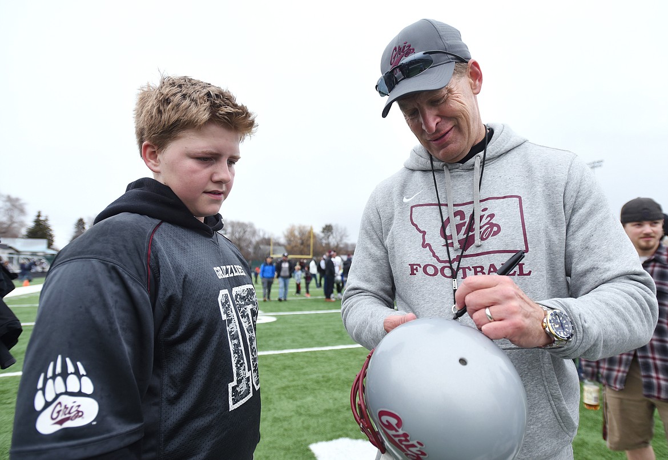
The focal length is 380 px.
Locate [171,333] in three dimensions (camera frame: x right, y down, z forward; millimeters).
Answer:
(-529, 336, 1248)

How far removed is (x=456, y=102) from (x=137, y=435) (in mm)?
1515

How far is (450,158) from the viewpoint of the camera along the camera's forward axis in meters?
1.61

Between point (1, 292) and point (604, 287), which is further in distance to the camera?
point (1, 292)

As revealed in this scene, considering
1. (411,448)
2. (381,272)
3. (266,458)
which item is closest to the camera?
(411,448)

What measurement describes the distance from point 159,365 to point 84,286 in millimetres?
363

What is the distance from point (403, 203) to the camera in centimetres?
173

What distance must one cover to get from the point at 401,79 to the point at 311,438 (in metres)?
3.14

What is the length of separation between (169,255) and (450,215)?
1089 millimetres

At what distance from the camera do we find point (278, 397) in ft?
14.3

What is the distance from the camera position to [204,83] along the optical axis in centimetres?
166

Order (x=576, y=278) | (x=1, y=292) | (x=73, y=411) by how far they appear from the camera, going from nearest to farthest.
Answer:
(x=73, y=411) → (x=576, y=278) → (x=1, y=292)

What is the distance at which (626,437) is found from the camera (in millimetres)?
2959

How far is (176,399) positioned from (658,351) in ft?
11.1

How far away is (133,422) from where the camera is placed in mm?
1021

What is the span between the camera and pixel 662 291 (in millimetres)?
2973

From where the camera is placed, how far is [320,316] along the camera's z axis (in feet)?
33.5

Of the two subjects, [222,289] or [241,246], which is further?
[241,246]

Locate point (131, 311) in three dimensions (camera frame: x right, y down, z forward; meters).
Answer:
(-0.57, 0.23, 1.08)

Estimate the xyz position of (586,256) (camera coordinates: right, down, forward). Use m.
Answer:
(0.87, 0.09, 1.32)

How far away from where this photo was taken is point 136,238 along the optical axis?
4.02 ft

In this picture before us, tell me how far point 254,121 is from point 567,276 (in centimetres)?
146

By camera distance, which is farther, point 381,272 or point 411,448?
point 381,272
